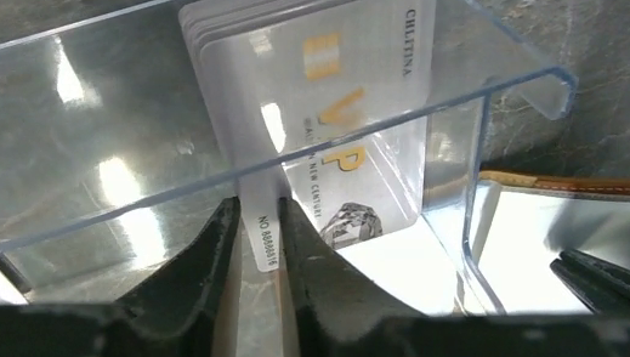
Which is at a greater distance from the camera, the spot at pixel (x=171, y=23) or the spot at pixel (x=311, y=191)? Format: JSON
Answer:
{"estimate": "spot at pixel (x=311, y=191)"}
Work out how far the spot at pixel (x=459, y=173) is from the camera's viewpoint. (Unit: millimeters) Format: JSON
Answer:
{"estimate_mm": 201}
Measure how far the spot at pixel (x=521, y=117) and the spot at pixel (x=217, y=78) are from each other. (Unit: millimeters) Format: JSON
Answer:
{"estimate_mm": 116}
how far past the spot at pixel (x=222, y=248) is the spot at pixel (x=521, y=117), depth-wise
(Unit: millimeters) Format: JSON
Answer:
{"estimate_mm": 87}
What distance is the spot at pixel (x=217, y=78) from the camera at (millimeters)? Format: JSON
Answer:
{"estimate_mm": 125}
distance camera the spot at pixel (x=140, y=30)
(Unit: millimeters) Format: JSON
Answer:
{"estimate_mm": 122}
dist the spot at pixel (x=171, y=23) to the spot at pixel (x=222, y=248) (millimeters)? Format: JSON
Answer:
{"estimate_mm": 57}
